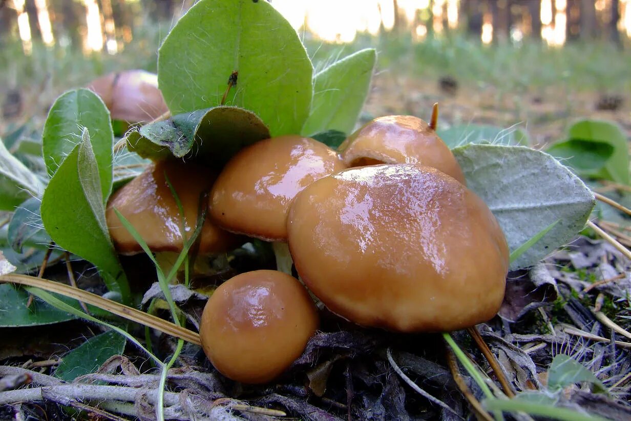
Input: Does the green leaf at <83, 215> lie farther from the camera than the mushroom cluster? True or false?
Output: true
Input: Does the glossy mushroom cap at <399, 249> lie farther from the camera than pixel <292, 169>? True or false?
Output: false
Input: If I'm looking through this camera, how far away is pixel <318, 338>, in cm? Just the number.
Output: 14.8
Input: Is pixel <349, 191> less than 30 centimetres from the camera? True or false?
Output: true
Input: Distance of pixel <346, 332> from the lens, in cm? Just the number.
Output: 15.1
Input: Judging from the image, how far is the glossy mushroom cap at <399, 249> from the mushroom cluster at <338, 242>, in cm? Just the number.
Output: 1.4
